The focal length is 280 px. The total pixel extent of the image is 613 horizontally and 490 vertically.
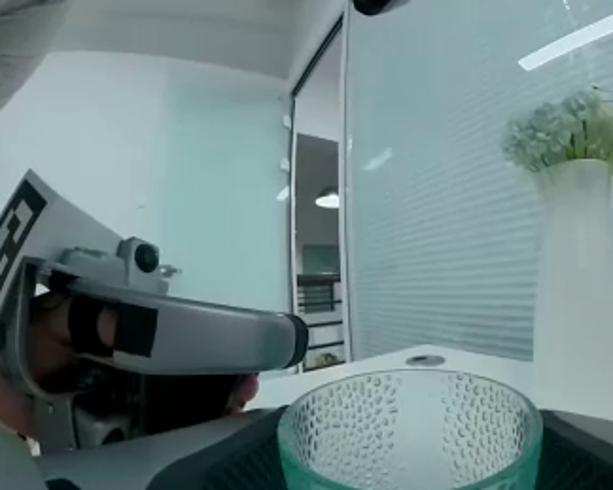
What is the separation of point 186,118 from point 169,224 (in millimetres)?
745

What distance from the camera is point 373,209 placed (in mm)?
997

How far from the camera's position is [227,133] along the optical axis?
211.0 cm

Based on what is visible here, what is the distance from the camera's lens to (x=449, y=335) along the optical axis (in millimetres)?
625

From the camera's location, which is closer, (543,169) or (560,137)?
(560,137)

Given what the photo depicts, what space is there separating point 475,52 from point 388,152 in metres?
0.416

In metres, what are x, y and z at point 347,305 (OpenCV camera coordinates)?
(0.160, 0.250, 1.165)

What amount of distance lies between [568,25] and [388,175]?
2.144 ft

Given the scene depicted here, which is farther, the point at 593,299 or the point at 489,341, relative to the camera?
the point at 489,341

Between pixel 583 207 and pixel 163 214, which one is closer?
pixel 583 207

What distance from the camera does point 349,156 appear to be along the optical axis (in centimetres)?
119.8

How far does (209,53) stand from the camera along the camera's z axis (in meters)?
2.151

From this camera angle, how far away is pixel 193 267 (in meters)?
1.943

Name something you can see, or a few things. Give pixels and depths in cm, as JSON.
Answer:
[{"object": "tall white vase", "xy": [579, 280], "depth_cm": 15.7}]

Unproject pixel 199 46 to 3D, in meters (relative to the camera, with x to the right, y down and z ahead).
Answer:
(-0.931, -1.530, 2.140)

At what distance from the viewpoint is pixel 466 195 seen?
593 mm

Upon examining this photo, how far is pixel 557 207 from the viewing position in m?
0.180

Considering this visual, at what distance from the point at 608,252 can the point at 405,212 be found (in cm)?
68.6
